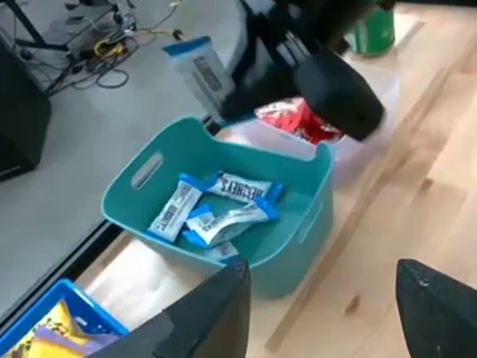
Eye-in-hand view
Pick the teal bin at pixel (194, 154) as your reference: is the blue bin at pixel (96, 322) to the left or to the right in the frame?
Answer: Left
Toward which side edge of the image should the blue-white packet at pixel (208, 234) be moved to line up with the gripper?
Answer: Right
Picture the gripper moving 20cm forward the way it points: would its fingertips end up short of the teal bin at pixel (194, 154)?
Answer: Yes
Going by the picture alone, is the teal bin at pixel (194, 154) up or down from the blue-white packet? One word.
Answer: Up
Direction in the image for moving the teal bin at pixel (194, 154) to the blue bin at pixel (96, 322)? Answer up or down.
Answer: Down
